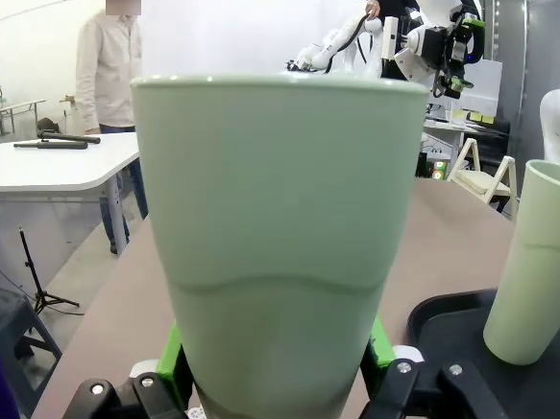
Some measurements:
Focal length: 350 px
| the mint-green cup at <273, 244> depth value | 6.9 cm |
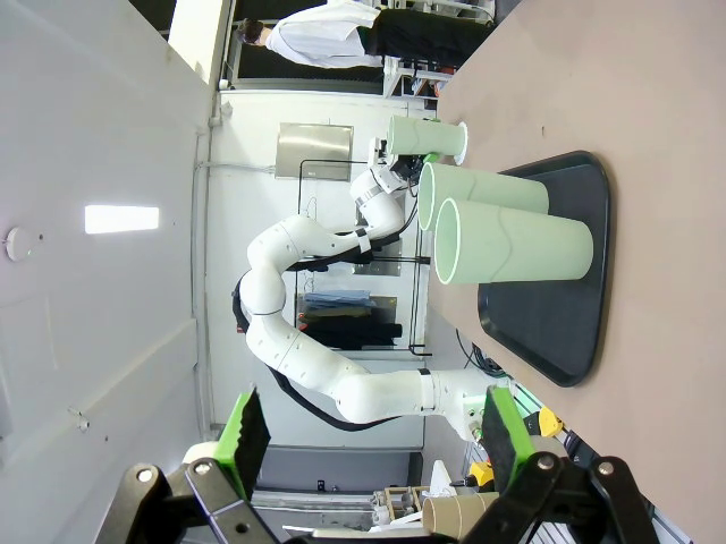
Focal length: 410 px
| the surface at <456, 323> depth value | 87.1 cm |
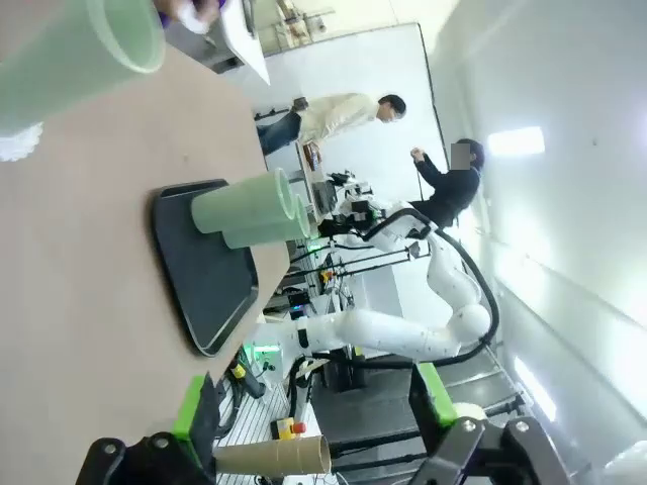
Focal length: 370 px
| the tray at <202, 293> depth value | 56.2 cm |
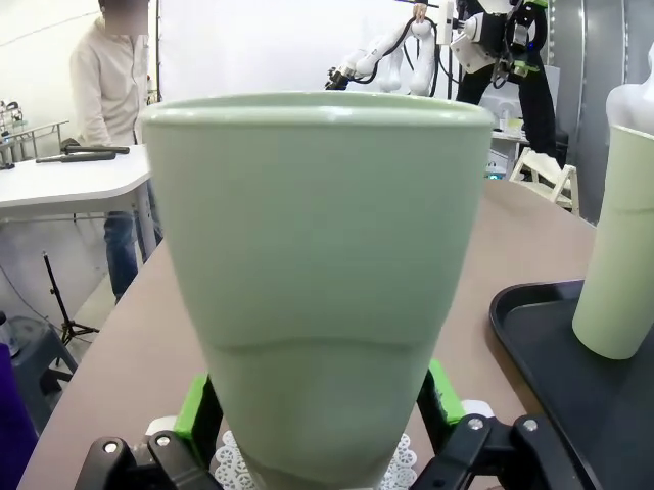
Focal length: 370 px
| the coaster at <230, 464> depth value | 15.4 cm |
